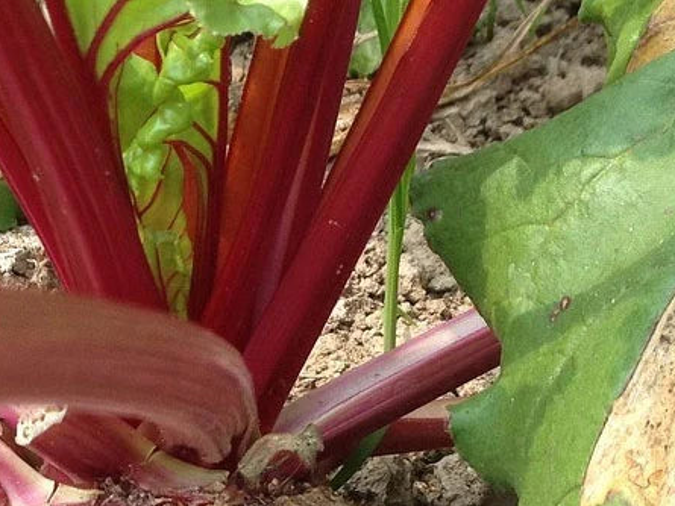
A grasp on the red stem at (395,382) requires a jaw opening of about 1.1 cm.
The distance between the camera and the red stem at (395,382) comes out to 39.5 cm.
